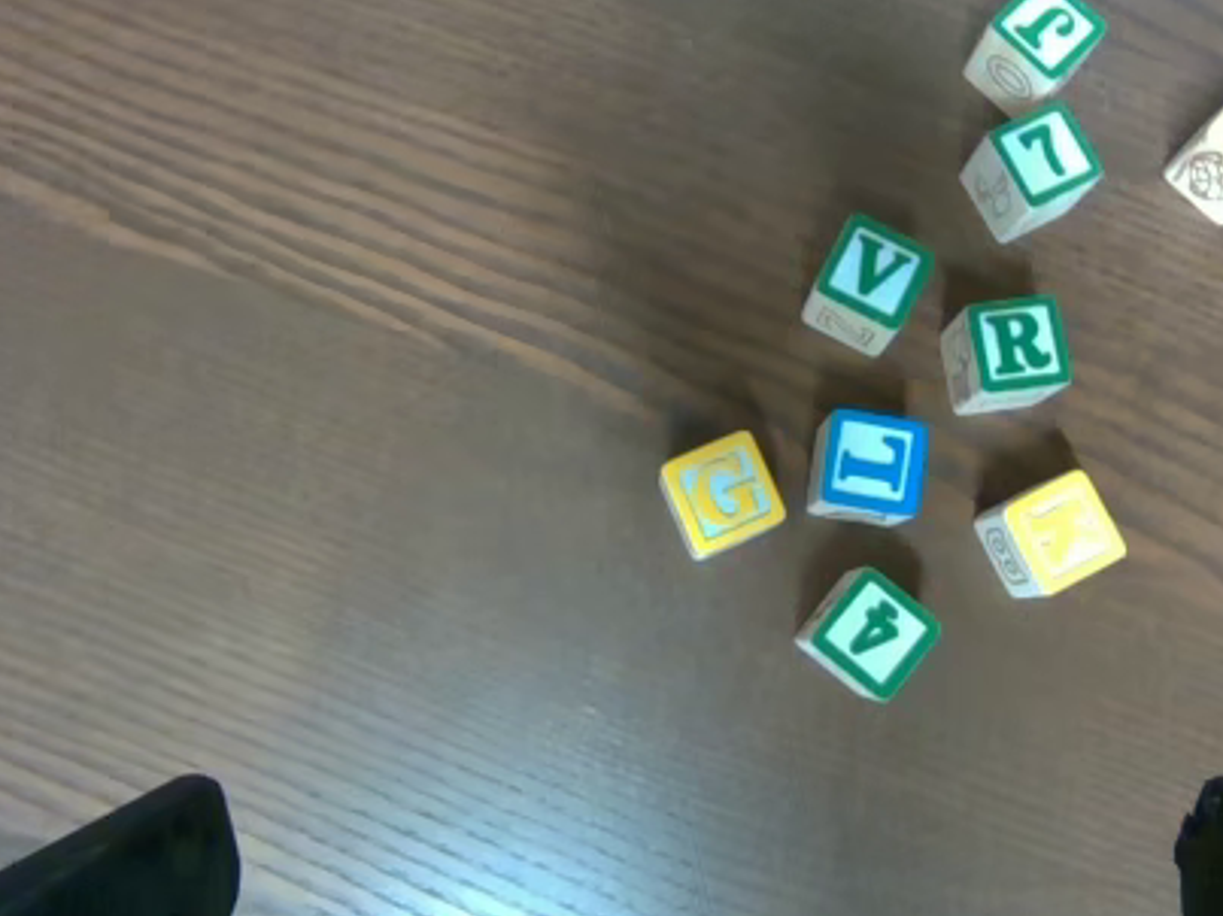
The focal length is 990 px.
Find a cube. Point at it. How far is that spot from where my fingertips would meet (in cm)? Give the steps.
Where the fingertips would meet: at (688, 839), depth ≈ 9.5 cm
Cube: at (869, 635), depth ≈ 29.5 cm
Forward = object depth − fingertip depth = 29.5 − 9.5 = 20.0 cm
Right of the fingertips ≈ 5.2 cm
Down from the fingertips ≈ 1.0 cm
Total distance = √(forward² + right² + down²) = √(20.0² + 5.2² + 1.0²) = 20.7 cm
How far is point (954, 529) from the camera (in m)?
0.332
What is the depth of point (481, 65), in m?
0.348
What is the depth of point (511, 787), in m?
0.312
